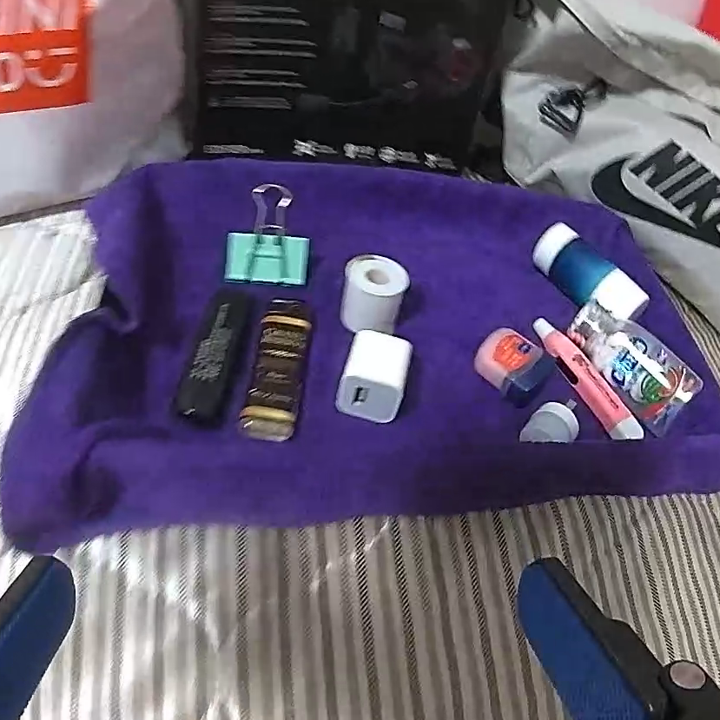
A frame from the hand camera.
[request] Lit by the same flash from equal distance, which of the purple towel near x=95, y=458 or the white charger cube near x=379, y=360 would block more of the light?
[reply] the purple towel
[request] Measuring x from the photo's centre, increasing to the left, is the white Miniso bag near x=23, y=74's horizontal error negative or positive?
[reply] positive
